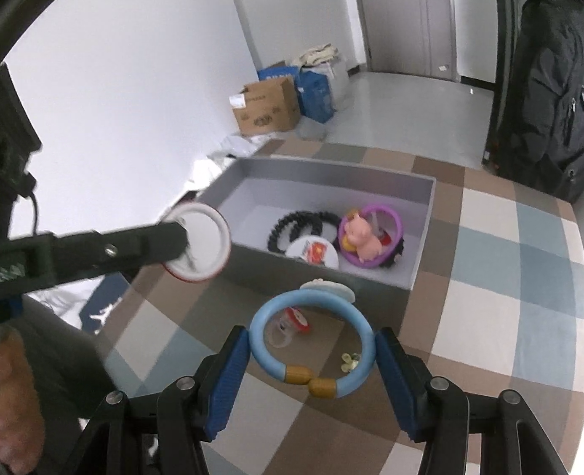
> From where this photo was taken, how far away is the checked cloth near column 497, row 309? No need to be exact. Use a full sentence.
The distance from the camera to the checked cloth near column 497, row 309 is 141 millimeters.
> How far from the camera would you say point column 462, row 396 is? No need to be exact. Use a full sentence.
The range from the camera to point column 462, row 396 is 55 millimeters.
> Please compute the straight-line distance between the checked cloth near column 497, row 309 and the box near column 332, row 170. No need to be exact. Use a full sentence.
The direct distance between the checked cloth near column 497, row 309 and the box near column 332, row 170 works out to 168 millimeters.
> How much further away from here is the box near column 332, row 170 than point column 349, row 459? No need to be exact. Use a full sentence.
The depth gap between point column 349, row 459 and the farther box near column 332, row 170 is 96 millimeters.
